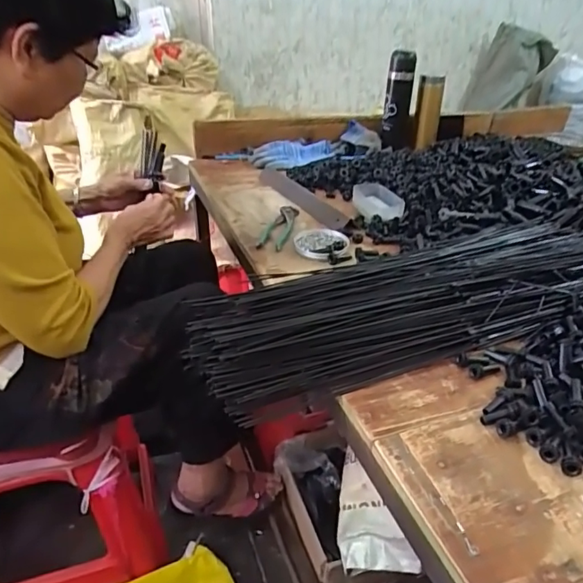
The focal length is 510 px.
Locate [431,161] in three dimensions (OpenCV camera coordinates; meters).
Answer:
(0.293, -0.270, 1.061)

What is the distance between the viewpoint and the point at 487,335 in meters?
0.613

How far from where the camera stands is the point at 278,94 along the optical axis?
251.4cm

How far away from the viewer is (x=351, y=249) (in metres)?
0.820

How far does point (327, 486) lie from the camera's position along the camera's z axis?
3.553 ft

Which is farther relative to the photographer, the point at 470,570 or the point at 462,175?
the point at 462,175

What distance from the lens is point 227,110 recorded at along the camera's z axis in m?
2.165

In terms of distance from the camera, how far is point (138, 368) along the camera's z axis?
30.85 inches

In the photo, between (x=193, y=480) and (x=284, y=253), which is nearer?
(x=284, y=253)

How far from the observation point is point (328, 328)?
0.585 metres

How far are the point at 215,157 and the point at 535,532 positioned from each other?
994 mm

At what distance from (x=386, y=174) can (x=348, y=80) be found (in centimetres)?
172.8

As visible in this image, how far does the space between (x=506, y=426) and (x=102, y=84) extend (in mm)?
2021

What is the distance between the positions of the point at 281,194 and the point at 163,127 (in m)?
1.191

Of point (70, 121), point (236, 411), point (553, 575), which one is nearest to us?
point (553, 575)

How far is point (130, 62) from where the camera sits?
2154mm

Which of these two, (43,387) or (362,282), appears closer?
(362,282)

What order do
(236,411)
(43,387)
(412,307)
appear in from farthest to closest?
(43,387) > (412,307) > (236,411)

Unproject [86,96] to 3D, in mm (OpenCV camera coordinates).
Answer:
(-788, -753, 2040)

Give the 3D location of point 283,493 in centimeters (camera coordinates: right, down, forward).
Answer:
(-1.7, 42.9, 107.6)

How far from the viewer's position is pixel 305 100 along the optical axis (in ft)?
8.320

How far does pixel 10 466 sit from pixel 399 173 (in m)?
0.862

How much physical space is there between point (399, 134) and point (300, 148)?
0.290 m
